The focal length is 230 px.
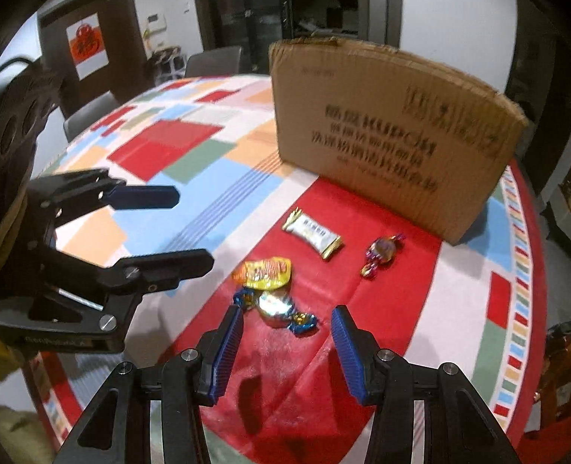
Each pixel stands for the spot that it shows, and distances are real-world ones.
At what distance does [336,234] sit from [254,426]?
17.6cm

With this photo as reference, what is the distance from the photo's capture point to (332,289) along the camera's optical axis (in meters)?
0.179

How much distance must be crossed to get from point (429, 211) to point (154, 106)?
0.787 m

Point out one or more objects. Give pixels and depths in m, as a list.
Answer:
- blue-foil wrapped candy (278, 309): 0.156 m
- brown cardboard box (389, 140): 0.171 m
- purple foil candy (381, 254): 0.179 m
- white-and-gold bar (314, 234): 0.202 m
- yellow-orange jelly cup (265, 273): 0.172 m

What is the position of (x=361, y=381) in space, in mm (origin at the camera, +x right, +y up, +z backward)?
(26, -49, -62)

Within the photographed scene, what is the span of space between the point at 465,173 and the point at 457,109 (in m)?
0.053

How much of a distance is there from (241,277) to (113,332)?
0.381 ft

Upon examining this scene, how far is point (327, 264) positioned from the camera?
7.61 inches

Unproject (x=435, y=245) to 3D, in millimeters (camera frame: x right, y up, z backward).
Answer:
(150, -11, -196)

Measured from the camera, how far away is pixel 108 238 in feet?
0.763

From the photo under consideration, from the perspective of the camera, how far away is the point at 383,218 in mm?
221

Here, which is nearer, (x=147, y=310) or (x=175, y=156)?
(x=147, y=310)

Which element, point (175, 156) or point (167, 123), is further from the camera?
point (167, 123)

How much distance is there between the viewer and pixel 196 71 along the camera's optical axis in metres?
0.792

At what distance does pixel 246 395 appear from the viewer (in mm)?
131

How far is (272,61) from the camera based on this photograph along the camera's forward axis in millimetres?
181

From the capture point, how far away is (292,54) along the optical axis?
0.538 feet
